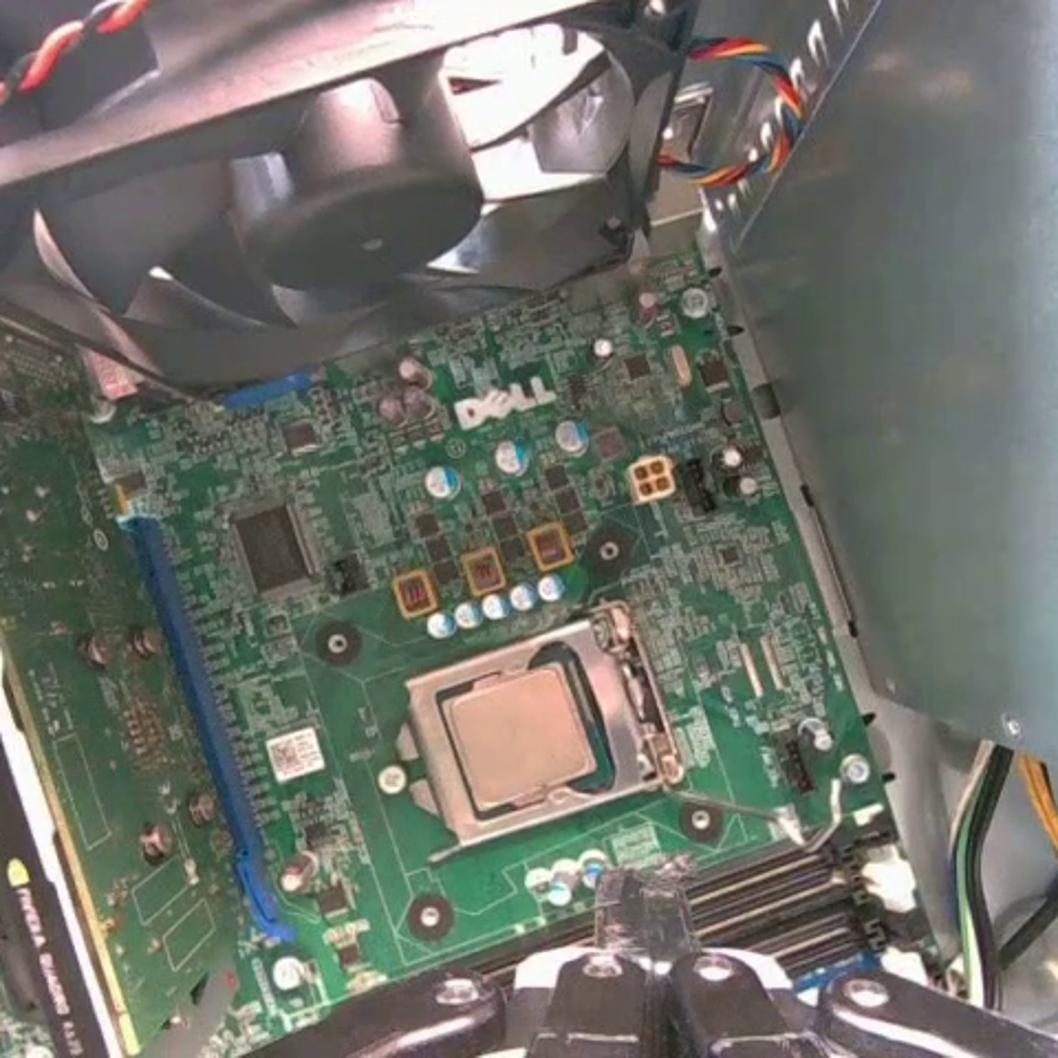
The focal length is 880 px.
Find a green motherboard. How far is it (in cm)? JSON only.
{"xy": [470, 596], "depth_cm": 22.8}
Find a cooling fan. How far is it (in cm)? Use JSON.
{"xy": [241, 192], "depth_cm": 11.9}
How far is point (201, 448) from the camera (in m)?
0.23
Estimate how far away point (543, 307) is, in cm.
23.2
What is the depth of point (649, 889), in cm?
14.9
